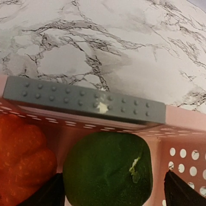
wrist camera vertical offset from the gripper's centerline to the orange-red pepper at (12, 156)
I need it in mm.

up 29

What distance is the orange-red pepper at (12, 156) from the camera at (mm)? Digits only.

71

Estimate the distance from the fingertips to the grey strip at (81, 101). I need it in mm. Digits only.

65

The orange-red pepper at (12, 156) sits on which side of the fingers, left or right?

left

